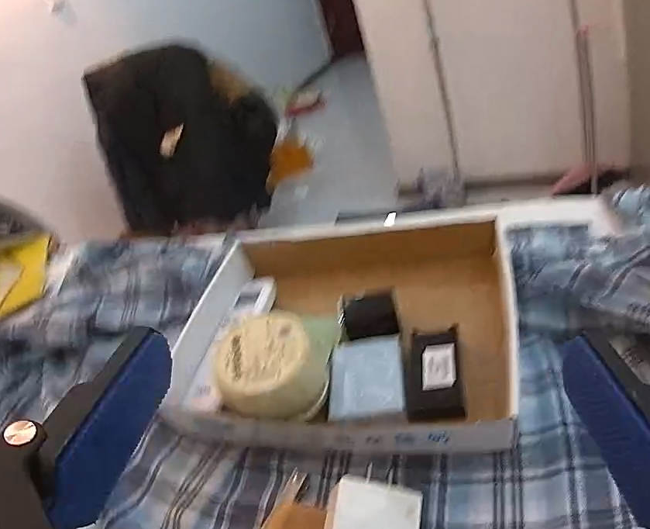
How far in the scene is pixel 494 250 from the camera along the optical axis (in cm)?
37.7

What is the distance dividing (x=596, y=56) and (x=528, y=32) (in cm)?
25.5

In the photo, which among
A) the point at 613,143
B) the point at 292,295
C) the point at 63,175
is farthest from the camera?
the point at 63,175

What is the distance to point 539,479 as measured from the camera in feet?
0.752

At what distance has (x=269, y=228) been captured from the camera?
2.069 m

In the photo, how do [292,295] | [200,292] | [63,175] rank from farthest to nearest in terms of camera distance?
[63,175] > [200,292] > [292,295]

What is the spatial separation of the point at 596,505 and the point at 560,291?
0.156 metres

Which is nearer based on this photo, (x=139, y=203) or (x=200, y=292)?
(x=200, y=292)

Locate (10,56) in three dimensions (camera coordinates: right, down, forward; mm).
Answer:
(-1298, -772, 1480)

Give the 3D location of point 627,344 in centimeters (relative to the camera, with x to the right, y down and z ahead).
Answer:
(20.0, 6.0, 27.1)

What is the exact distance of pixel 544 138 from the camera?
1566 mm

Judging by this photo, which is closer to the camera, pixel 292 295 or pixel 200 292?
pixel 292 295

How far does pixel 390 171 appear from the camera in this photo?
7.224ft

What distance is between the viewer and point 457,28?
1.436 meters

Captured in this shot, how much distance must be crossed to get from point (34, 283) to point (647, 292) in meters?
0.637

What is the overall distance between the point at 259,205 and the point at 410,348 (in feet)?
4.996

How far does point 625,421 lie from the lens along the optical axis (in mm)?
73

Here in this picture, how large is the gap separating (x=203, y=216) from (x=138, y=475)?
56.22 inches

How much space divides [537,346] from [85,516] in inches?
11.89

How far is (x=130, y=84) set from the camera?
1.409 m

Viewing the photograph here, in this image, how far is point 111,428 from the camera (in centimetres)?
8.3

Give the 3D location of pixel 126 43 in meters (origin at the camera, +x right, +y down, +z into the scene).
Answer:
(-1.030, -1.074, 2.072)

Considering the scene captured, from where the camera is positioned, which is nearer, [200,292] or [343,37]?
[200,292]
